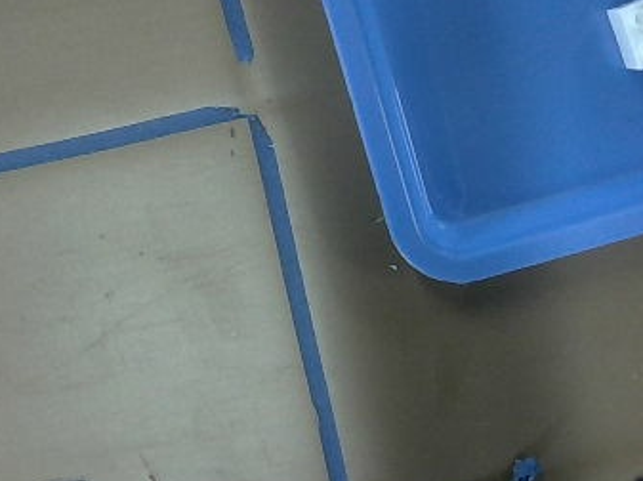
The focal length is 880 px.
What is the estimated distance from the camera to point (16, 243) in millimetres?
481

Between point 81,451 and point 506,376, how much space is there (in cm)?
24.3

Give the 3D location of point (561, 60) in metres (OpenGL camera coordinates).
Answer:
(0.127, 0.095, -0.464)

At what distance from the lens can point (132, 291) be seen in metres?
0.49

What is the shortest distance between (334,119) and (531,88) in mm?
106

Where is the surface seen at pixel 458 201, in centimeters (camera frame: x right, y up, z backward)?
(7.4, 2.1, -47.9)

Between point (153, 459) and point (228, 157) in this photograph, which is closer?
point (228, 157)

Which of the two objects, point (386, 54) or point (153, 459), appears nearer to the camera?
point (386, 54)

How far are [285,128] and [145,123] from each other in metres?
0.07

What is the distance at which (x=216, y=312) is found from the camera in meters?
0.49

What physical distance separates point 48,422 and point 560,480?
0.954 feet

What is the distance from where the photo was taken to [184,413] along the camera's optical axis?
50.4 cm

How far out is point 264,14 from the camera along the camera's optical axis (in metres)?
0.46

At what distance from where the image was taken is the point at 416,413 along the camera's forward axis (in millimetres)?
507

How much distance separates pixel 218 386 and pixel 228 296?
0.05 metres

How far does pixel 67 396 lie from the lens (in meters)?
0.50

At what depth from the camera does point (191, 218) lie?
0.48 m

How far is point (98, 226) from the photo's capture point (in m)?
0.48

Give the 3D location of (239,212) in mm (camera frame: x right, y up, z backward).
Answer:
(-45, 15, -480)

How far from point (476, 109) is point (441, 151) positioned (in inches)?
1.13
